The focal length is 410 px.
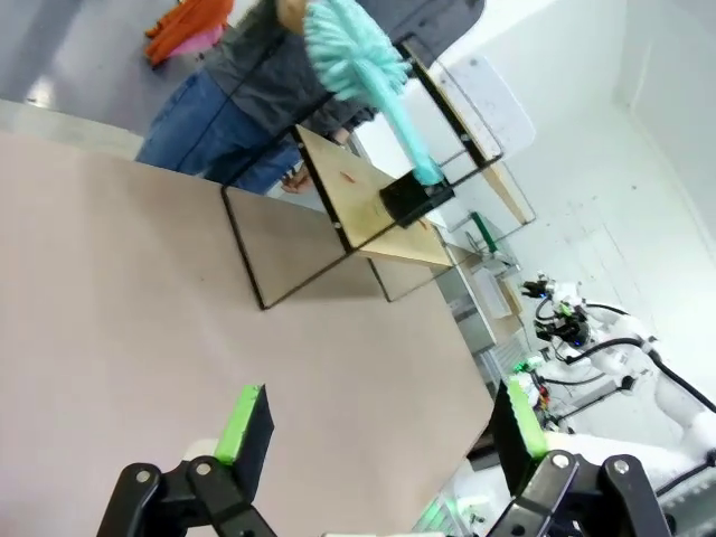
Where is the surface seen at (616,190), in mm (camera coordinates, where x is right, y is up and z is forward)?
(2459, 798, 3268)

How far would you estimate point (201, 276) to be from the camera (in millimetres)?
474

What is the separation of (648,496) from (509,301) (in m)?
2.612

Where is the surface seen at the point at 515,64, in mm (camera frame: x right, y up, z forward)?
(1093, 1467, 2428)

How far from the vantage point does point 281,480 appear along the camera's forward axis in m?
0.411

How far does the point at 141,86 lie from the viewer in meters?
1.949

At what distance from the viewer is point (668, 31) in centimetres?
167.3

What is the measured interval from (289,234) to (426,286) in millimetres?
557

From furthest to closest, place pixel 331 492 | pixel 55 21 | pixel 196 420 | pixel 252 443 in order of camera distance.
pixel 55 21, pixel 331 492, pixel 196 420, pixel 252 443

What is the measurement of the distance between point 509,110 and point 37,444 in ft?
1.969

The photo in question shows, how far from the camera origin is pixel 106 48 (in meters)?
1.799

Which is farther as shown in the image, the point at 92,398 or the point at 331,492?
the point at 331,492

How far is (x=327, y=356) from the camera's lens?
60.5 cm

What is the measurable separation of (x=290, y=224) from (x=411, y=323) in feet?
1.249

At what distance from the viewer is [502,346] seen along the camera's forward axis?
230.1cm

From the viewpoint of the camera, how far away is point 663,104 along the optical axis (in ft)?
7.769

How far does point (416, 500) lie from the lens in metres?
0.587

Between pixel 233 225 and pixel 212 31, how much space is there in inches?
83.67

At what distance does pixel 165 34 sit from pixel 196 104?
6.280 feet

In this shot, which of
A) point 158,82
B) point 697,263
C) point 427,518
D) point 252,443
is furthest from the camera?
point 697,263

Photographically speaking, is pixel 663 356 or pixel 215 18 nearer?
pixel 663 356

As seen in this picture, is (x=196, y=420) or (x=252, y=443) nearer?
(x=252, y=443)

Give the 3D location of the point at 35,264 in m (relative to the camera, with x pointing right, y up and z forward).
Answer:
(-0.299, 0.009, 0.292)
